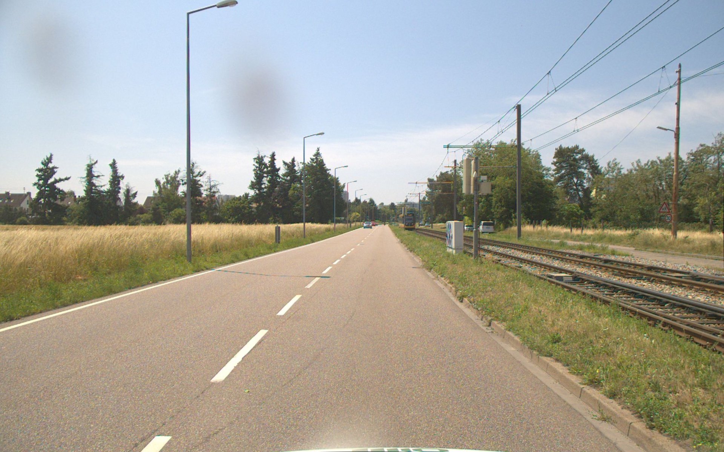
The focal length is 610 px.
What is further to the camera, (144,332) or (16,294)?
(16,294)

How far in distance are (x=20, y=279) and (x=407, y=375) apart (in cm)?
949

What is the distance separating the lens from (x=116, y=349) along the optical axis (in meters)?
7.46

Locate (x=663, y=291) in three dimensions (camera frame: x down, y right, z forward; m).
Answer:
(1.60, 7.14, 14.69)

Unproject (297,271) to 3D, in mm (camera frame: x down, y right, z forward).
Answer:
(1520, -2273, 19756)

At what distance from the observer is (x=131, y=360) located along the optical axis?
6844 mm

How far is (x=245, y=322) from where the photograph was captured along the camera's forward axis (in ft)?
30.8

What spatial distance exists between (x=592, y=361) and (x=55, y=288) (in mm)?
9981

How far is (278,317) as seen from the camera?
394 inches

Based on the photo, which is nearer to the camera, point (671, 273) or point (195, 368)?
point (195, 368)

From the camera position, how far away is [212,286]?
48.4ft

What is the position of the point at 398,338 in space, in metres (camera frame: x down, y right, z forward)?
(1.52, 0.41, 8.34)

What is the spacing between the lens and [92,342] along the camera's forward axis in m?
7.71

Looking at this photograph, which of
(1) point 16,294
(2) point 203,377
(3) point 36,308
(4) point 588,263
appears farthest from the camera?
(4) point 588,263

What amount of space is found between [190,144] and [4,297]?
1029 cm

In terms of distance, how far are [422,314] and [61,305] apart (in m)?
6.40

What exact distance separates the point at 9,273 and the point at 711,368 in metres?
12.8

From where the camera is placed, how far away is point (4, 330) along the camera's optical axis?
27.9 ft

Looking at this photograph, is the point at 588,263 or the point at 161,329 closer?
the point at 161,329

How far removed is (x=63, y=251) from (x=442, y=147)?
1535 inches

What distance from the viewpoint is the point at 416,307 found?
1156 cm

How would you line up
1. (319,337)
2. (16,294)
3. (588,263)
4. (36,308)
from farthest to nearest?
(588,263) → (16,294) → (36,308) → (319,337)

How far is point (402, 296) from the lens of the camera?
13.3 meters
